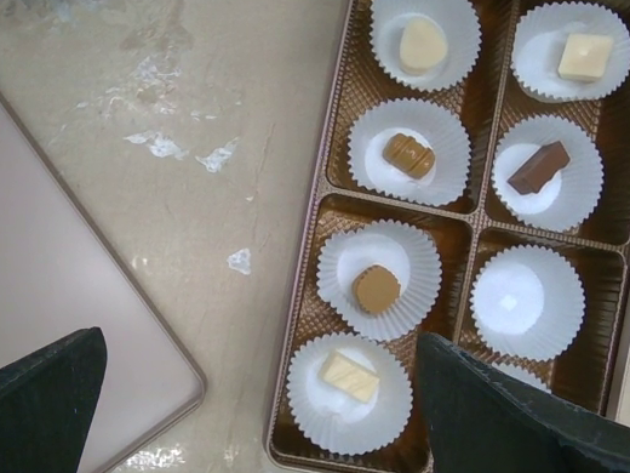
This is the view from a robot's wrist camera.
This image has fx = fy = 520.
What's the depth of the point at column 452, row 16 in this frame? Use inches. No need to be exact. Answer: Around 14in.
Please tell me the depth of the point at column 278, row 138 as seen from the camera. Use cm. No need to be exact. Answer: Maybe 35cm.
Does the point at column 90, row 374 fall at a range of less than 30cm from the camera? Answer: Yes.
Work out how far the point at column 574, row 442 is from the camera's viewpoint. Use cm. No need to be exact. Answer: Maybe 7cm.
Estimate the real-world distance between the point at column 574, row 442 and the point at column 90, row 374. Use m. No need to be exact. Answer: 0.11m or so.
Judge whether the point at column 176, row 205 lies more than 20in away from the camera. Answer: No.
